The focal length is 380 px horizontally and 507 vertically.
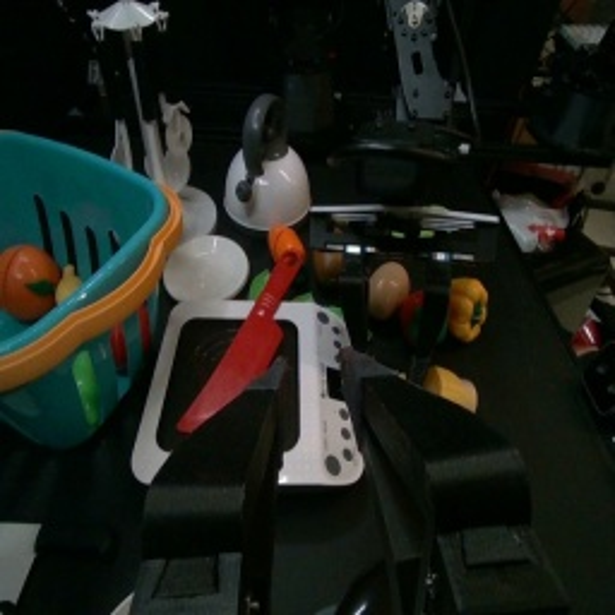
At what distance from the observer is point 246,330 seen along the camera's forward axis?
34.6 cm

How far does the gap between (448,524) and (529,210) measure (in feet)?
3.29

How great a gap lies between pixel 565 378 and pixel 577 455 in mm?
69

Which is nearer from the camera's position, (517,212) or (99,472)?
(99,472)

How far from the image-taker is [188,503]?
7.0 cm

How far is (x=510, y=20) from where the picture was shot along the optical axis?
785mm

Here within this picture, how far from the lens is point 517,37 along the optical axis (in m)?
0.80

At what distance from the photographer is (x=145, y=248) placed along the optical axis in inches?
10.77

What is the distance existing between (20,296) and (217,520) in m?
0.38

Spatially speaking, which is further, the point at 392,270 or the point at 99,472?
the point at 392,270

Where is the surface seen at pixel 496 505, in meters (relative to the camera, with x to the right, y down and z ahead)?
(0.036, 0.028, 0.071)

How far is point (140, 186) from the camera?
1.045ft

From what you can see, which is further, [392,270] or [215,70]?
[215,70]

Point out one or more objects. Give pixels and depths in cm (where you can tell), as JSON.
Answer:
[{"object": "red knife", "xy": [241, 375], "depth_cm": 31.7}, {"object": "teal basket", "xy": [85, 279]}, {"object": "kettle", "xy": [265, 169], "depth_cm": 47.4}, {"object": "scale", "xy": [303, 395], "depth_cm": 31.4}]

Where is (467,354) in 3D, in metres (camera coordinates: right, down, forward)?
(0.164, 0.034, 0.387)

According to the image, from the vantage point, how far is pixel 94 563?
0.26 metres

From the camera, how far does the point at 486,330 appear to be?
408 mm

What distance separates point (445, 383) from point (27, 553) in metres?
0.33
